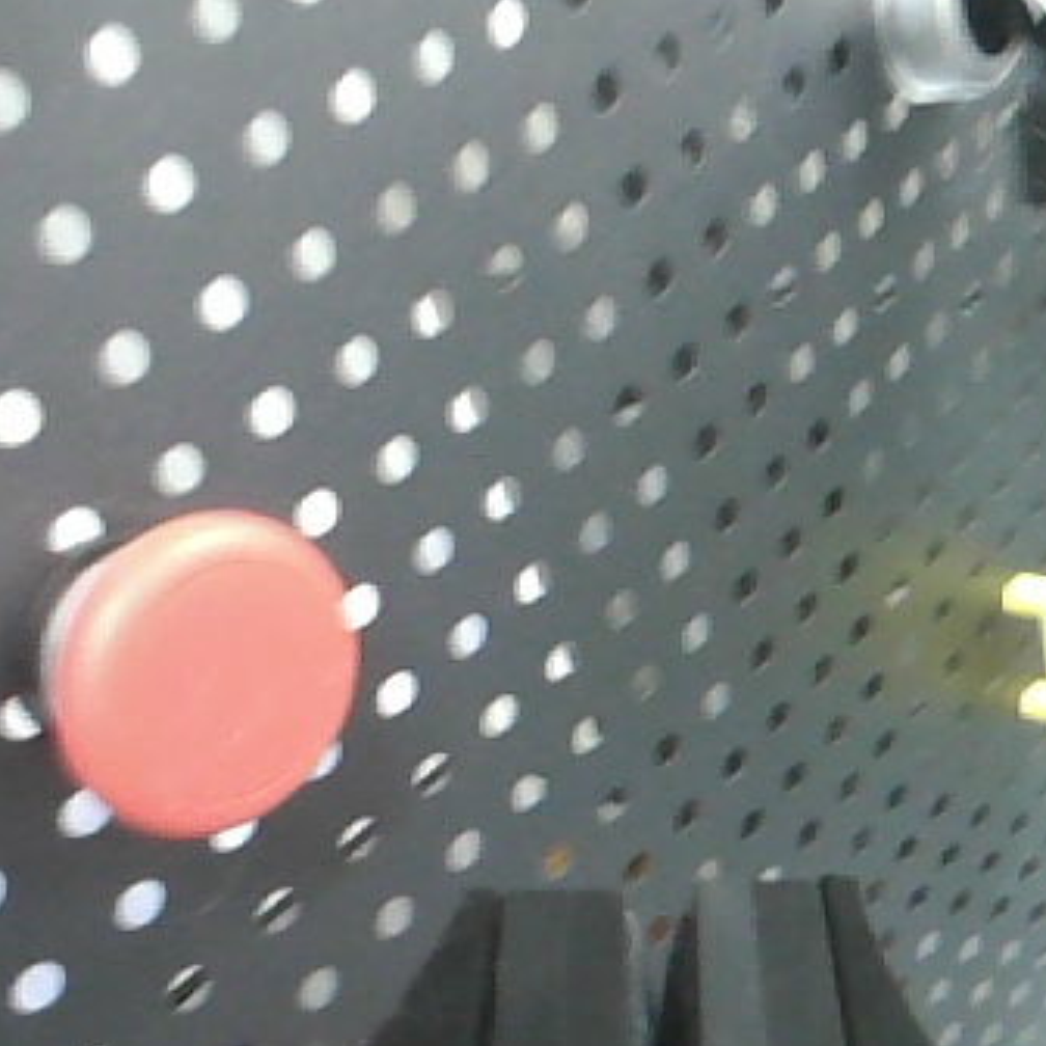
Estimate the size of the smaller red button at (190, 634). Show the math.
Physical span ≈ 3.9 cm
Endpoints: (154, 526), (251, 815)
Apparent span = √((251 − 154)² + (815 − 526)²) = 305 px
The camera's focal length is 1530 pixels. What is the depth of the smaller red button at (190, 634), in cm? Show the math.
Distance from the camera = focal length × physical span ÷ apparent span = 1530 × 3.9 ÷ 305 = 19.6 cm
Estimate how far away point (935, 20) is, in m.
0.303
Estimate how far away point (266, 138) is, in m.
0.208
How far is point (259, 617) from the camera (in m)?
0.199
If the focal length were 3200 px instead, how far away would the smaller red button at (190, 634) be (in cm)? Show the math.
Distance from the camera = focal length × physical span ÷ apparent span = 3200 × 3.9 ÷ 305 = 40.9 cm
